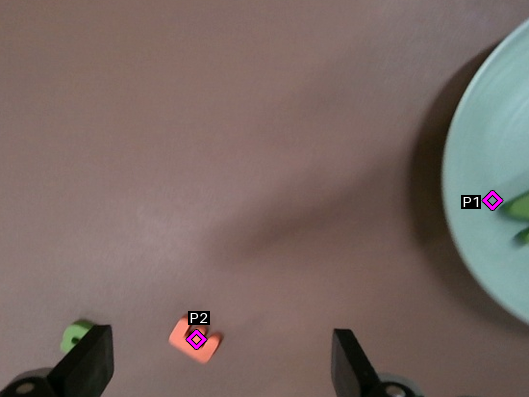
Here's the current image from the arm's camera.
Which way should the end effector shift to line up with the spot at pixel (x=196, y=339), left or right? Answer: left
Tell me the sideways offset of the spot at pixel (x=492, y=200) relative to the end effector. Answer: right: 162 millimetres
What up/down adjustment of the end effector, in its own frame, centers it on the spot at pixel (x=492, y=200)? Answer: up: 59 millimetres
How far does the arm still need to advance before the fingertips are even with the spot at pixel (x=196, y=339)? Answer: 86 millimetres
